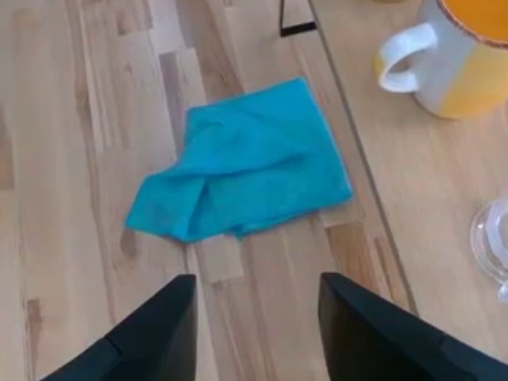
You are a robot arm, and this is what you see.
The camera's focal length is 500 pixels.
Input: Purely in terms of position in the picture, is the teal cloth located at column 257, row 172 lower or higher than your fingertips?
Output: higher
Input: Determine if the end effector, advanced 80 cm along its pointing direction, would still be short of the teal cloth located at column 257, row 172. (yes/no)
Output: no
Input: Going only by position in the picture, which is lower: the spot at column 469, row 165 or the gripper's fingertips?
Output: the gripper's fingertips
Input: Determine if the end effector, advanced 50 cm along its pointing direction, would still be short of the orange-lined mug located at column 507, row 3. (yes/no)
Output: no
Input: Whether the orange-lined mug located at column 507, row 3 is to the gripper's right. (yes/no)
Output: yes
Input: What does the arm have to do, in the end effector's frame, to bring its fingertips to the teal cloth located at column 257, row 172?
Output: right by 3.0 cm, down by 8.9 cm, forward by 39.8 cm
